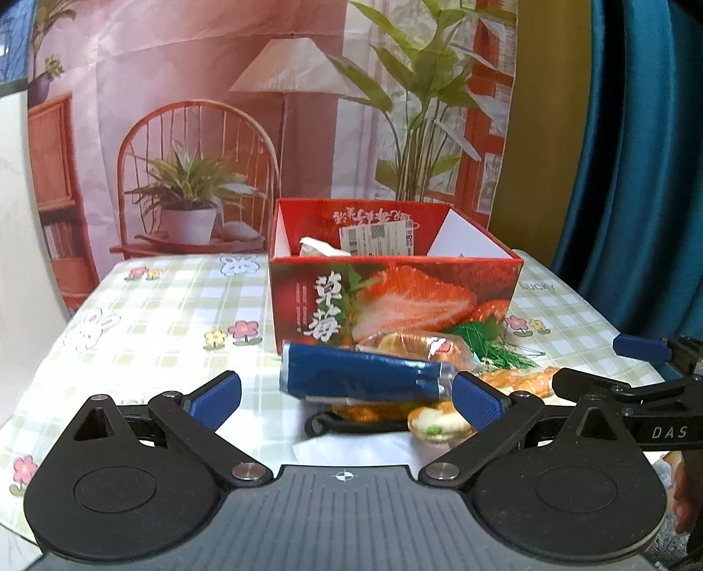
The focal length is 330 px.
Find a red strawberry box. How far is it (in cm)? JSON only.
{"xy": [396, 299], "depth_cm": 37.4}
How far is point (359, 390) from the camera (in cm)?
24.3
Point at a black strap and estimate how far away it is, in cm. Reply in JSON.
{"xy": [334, 424], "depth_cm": 25.1}
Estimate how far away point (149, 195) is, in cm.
67.0
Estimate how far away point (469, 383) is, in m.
0.121
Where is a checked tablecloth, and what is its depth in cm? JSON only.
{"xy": [154, 316], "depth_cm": 43.6}
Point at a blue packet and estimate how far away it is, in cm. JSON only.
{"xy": [360, 374], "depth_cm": 24.2}
